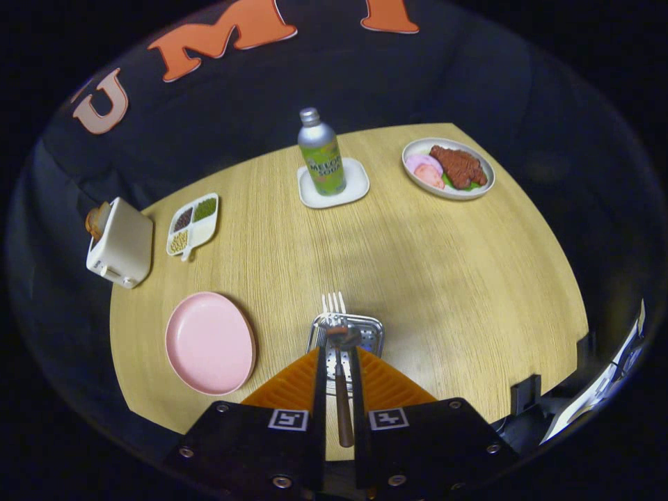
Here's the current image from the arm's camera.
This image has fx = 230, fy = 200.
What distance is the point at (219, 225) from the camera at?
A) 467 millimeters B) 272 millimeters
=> A)
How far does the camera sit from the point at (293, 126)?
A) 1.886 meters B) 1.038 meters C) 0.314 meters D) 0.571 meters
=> D)
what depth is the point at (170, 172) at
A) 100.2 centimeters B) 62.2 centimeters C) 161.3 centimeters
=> B)
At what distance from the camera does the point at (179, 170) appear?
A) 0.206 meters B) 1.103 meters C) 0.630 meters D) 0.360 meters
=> C)
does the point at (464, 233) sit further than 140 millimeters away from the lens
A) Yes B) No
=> A)
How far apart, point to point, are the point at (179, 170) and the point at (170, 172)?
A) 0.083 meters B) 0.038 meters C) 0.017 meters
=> B)
